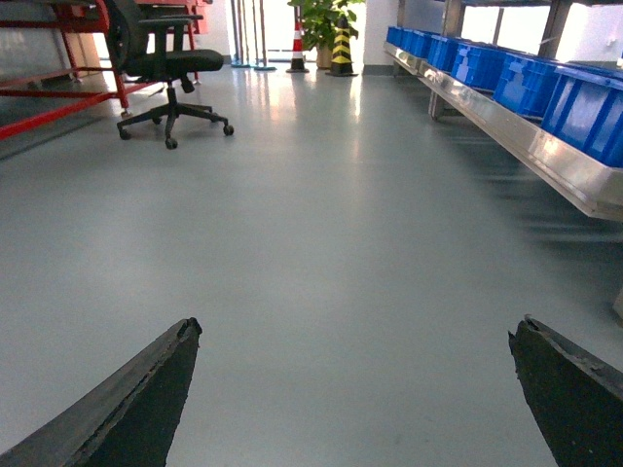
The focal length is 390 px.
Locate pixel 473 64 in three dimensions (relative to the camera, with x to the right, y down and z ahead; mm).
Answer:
(654, -743, 1604)

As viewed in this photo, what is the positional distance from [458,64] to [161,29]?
1.433 metres

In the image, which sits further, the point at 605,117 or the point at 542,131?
the point at 542,131

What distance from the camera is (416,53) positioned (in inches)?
103.49

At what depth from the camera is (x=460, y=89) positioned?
5.439 ft

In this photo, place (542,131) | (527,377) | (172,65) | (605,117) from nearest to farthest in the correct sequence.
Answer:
(527,377)
(605,117)
(542,131)
(172,65)

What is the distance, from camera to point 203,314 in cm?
96.5

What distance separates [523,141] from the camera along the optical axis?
3.672 feet

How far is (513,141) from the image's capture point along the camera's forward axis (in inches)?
46.04

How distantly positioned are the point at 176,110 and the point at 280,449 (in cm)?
210.0

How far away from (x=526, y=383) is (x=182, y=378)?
83 mm

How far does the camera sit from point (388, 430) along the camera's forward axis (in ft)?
2.274

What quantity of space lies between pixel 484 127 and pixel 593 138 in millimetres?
537

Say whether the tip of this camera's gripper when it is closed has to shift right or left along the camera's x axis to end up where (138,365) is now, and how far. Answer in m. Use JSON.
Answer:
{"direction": "left", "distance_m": 0.046}

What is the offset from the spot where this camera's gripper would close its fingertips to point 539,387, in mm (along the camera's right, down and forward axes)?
(42, 10, -13)

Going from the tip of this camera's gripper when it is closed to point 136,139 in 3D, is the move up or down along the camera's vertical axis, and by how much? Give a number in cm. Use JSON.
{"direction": "up", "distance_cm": 62.7}

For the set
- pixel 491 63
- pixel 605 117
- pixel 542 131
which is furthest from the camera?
pixel 491 63

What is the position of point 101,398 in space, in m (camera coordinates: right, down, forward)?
(-0.040, 0.029, 0.072)

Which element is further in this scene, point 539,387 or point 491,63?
point 491,63

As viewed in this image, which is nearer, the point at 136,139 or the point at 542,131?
the point at 542,131

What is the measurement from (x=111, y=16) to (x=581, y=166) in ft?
7.081

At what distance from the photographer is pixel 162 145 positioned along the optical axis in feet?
7.047

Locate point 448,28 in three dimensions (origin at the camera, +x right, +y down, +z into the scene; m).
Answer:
(0.792, -1.289, 2.313)

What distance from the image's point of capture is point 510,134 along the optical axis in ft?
3.916

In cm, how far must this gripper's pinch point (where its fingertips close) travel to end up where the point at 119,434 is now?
5.6

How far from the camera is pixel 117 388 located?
0.075 metres
